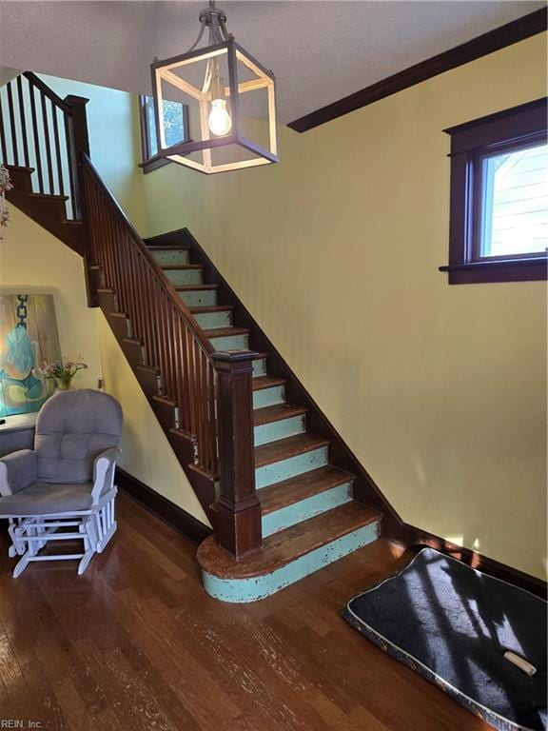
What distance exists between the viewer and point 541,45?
1.95 metres

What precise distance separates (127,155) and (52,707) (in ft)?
16.4

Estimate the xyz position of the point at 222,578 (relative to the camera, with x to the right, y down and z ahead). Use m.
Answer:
(-0.27, 1.11, 2.33)

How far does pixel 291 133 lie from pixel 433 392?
82.4 inches

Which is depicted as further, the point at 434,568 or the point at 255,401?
the point at 255,401

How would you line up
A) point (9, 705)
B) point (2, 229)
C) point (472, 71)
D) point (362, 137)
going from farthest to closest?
point (2, 229) > point (362, 137) > point (472, 71) > point (9, 705)

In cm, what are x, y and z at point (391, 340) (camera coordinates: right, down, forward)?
(72, -15, 274)

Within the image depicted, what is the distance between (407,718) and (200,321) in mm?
2983

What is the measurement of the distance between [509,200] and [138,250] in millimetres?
2267

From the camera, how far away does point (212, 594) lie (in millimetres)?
2393

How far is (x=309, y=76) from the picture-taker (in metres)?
2.41

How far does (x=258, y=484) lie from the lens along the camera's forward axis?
9.63ft

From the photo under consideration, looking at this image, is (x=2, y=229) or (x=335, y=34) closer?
(x=335, y=34)

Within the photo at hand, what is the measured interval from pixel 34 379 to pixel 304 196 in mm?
2574

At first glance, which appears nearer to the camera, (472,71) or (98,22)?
(98,22)

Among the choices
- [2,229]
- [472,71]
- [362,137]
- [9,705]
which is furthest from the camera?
[2,229]

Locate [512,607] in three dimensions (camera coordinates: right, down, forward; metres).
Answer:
(1.14, 1.16, 2.14)

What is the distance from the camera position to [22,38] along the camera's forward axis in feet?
6.40

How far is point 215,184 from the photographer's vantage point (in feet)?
13.4

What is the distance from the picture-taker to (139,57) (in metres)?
2.16

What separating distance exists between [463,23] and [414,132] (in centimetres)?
55

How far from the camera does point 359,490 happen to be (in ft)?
10.1

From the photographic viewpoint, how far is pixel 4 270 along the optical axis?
3.48 m
